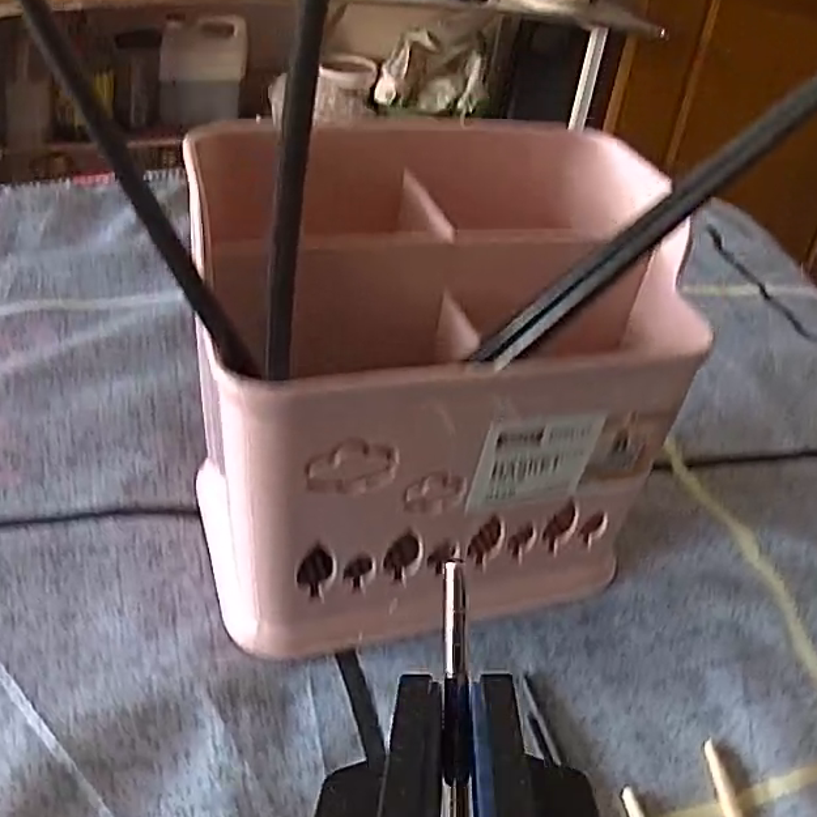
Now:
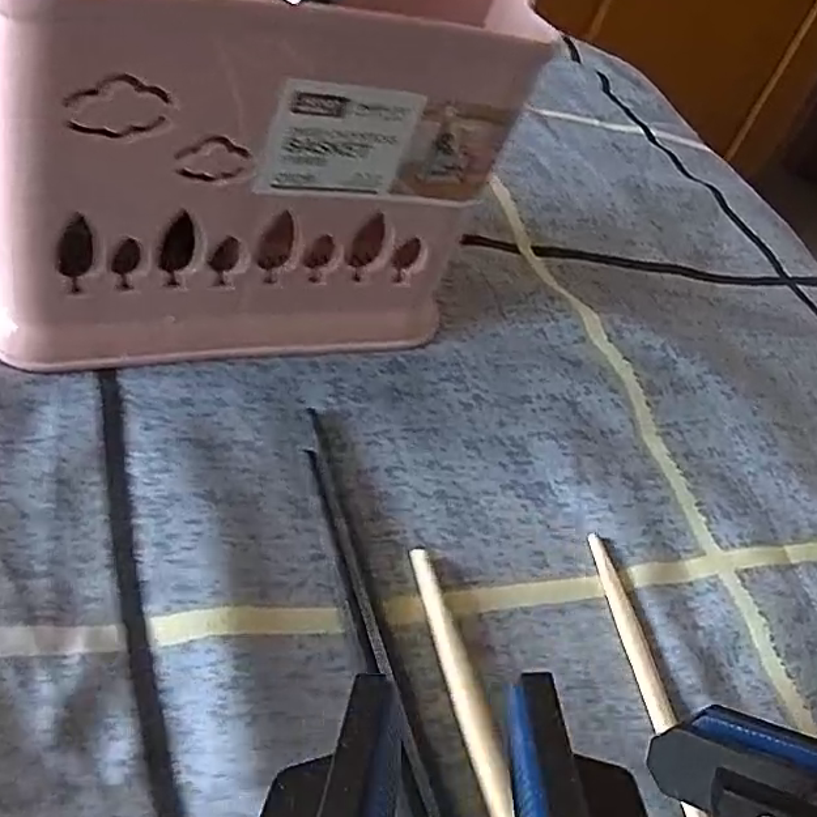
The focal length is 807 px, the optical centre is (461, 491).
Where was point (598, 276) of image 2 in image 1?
[743, 481]
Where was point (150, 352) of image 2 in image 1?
[380, 632]
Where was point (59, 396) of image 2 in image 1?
[310, 685]
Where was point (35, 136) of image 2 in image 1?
[278, 496]
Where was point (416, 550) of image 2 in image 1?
[624, 789]
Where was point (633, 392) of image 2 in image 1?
[785, 605]
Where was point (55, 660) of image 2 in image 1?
out of view
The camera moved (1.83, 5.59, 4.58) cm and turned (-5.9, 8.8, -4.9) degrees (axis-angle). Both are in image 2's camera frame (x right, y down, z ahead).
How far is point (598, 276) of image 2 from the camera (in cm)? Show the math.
In image 1: (743, 481)
Lens distortion: too large to triangulate
Estimated depth ≈ 32.6 cm
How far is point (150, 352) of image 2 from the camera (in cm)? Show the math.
In image 1: (380, 632)
Lens distortion: too large to triangulate
Estimated depth ≈ 21.6 cm
